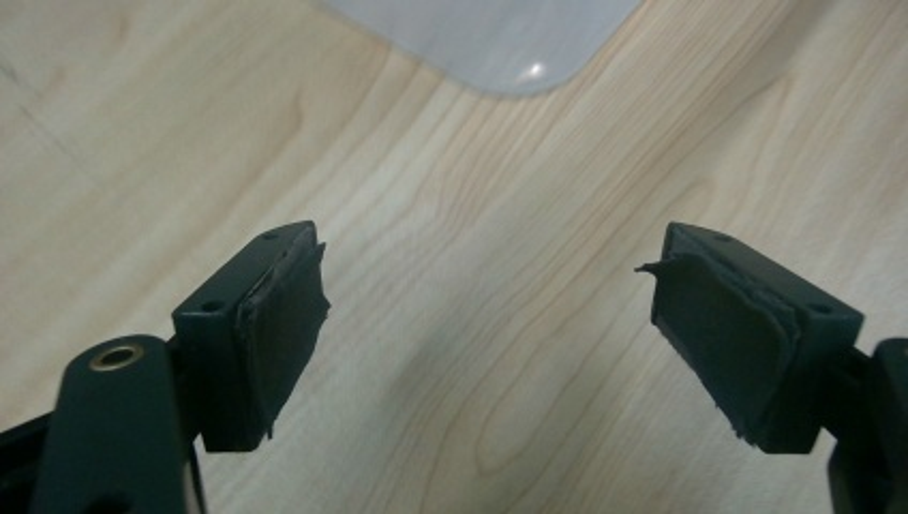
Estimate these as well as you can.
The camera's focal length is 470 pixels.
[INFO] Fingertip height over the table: 0.02 m
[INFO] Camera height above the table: 0.13 m
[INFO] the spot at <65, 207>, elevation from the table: 0.00 m
